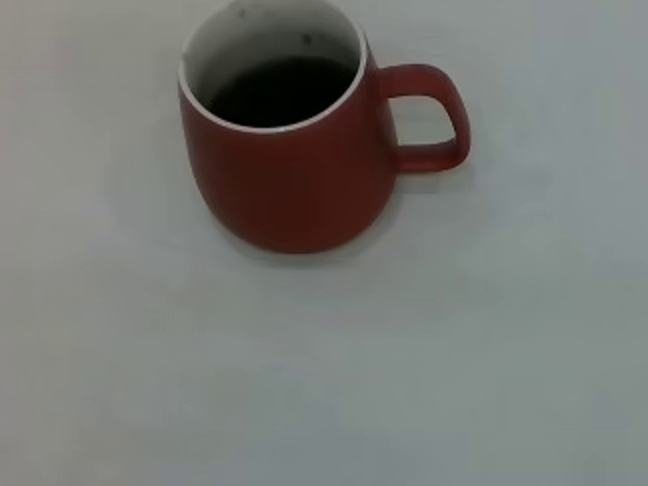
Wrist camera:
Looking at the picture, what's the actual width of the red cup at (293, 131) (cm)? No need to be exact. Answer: Approx. 10 cm
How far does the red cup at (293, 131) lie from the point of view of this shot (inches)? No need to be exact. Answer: Approx. 19 in
